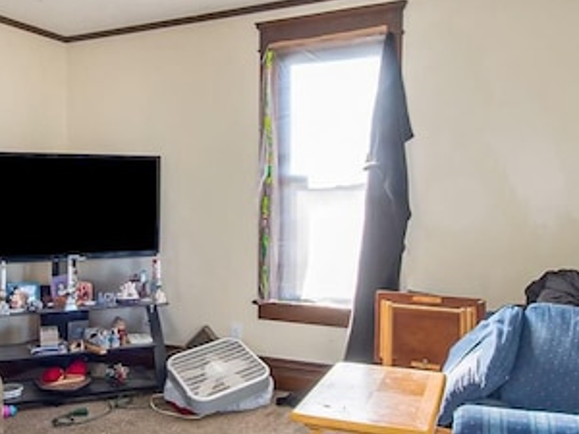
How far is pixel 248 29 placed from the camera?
4.07m

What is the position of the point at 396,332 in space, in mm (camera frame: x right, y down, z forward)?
(538, 600, 3295)

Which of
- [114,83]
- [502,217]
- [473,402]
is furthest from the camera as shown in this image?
[114,83]

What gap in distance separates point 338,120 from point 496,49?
960mm

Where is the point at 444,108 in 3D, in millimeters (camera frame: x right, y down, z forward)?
(860, -613, 3638)

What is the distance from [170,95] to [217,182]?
2.36ft

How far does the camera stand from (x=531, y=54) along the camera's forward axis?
3.47 m

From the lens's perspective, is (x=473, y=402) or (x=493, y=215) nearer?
(x=473, y=402)

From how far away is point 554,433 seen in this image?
164 centimetres

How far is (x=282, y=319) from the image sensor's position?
13.1ft

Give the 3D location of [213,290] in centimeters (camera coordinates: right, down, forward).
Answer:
(-54, 50, 420)

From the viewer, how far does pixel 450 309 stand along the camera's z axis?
126 inches

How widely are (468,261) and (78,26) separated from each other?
3.07 meters

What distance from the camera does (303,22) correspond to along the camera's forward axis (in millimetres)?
3917

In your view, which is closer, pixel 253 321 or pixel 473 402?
pixel 473 402

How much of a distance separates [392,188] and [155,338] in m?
1.75

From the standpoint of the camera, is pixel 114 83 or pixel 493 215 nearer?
pixel 493 215

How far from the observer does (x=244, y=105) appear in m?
4.09

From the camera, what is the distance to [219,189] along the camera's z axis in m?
4.17

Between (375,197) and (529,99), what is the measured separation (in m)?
0.95

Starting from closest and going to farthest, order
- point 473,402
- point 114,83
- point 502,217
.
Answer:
point 473,402 < point 502,217 < point 114,83

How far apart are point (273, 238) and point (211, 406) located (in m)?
1.16

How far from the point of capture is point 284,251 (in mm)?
4071
